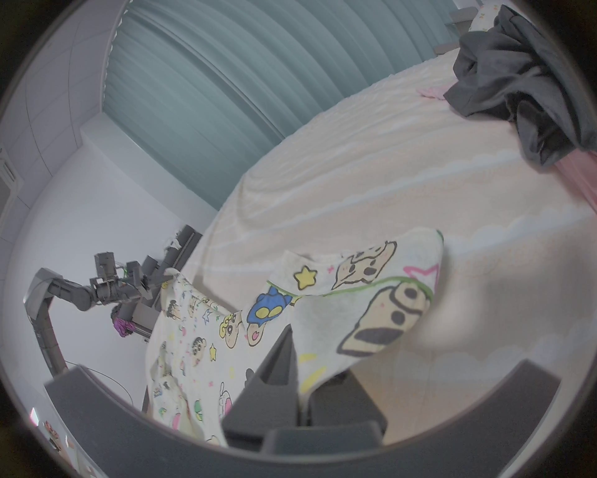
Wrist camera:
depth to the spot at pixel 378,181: 164 mm
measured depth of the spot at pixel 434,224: 97 mm
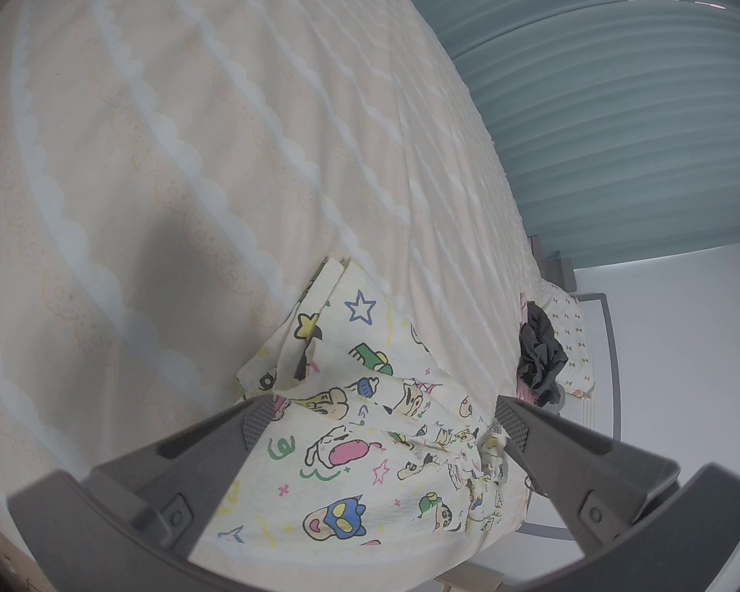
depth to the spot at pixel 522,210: 1339 mm
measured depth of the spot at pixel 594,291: 1264 mm
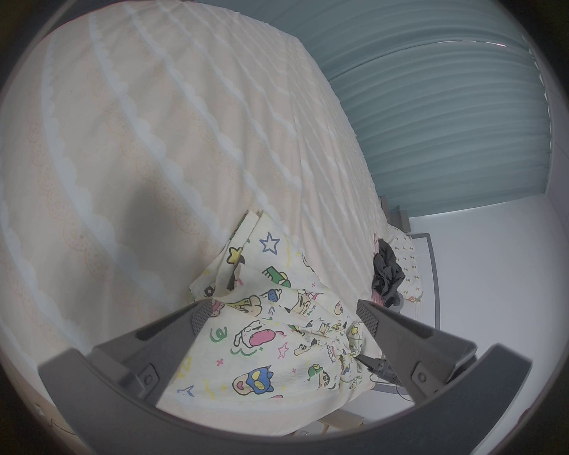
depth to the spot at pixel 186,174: 127 mm
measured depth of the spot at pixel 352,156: 678 mm
